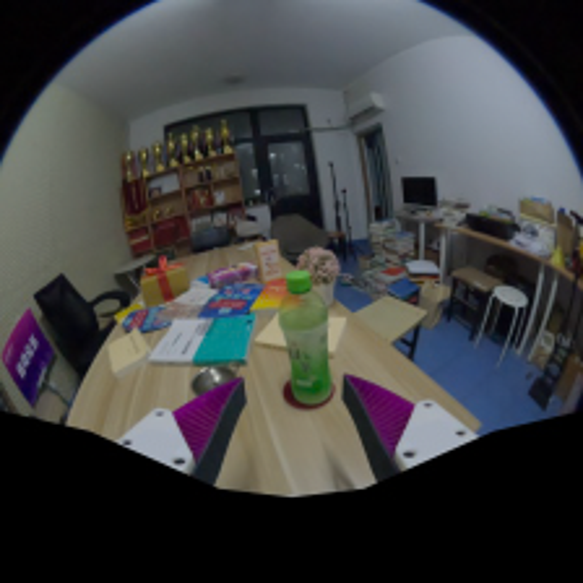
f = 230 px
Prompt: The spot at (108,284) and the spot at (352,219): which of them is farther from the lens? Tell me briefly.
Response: Looks like the spot at (352,219).

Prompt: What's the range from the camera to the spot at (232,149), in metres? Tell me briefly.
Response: I'd say 2.58 metres.

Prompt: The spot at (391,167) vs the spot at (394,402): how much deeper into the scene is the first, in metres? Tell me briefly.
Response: Around 2.43 metres deeper.

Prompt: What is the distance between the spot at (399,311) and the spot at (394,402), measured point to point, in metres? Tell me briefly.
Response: Roughly 1.07 metres in a straight line.

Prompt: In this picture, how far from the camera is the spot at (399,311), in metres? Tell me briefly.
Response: That's 1.06 metres.

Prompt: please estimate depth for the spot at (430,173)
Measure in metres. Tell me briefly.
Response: Somewhere near 1.87 metres.

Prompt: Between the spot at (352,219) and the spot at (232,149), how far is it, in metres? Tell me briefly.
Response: They're about 2.31 metres apart.

